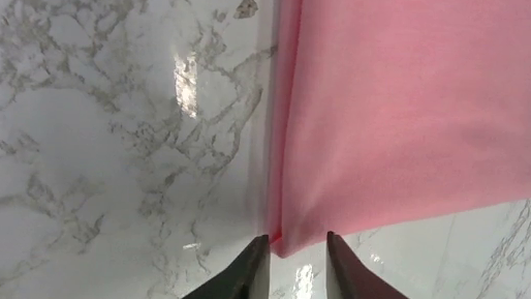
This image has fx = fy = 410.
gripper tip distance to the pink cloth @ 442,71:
9.3cm
